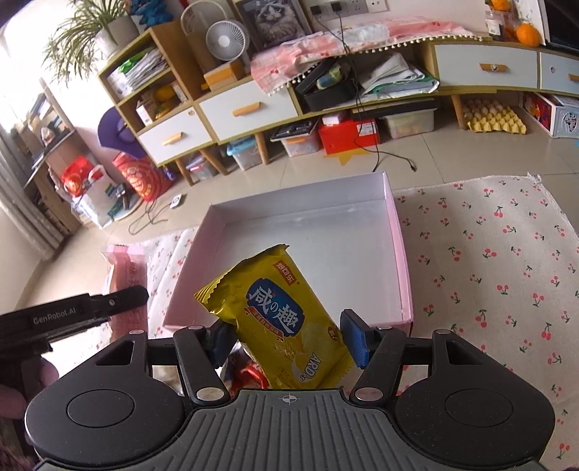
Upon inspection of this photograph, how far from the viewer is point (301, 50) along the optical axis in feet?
2.458

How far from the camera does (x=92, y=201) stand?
1.373m

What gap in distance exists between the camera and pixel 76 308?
122 millimetres

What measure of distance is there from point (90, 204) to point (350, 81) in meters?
1.645

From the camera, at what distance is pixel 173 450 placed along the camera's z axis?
3.7 centimetres

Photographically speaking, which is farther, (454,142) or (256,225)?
(454,142)

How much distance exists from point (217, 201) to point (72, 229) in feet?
5.817

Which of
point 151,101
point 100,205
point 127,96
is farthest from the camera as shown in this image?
point 100,205

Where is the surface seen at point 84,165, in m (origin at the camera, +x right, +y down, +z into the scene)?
(-1.322, -0.539, 1.303)

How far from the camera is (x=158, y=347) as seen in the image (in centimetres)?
8.0

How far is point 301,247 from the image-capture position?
32.7 centimetres

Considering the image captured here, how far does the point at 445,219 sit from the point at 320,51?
0.772m

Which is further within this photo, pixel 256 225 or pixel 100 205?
pixel 100 205

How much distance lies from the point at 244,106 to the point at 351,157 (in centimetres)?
45.5

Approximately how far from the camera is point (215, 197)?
114.6 cm

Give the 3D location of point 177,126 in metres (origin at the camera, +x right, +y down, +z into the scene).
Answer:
(-0.485, -0.529, 1.006)

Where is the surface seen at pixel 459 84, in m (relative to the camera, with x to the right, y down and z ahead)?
(0.596, -0.584, 0.683)

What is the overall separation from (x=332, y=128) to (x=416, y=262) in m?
0.824

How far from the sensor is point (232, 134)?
1023mm

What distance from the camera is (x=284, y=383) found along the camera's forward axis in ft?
0.362

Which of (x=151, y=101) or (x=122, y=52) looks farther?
(x=151, y=101)

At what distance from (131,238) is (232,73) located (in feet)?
3.170

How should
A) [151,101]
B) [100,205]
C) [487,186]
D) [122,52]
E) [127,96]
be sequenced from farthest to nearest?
[100,205] > [151,101] > [127,96] > [122,52] > [487,186]
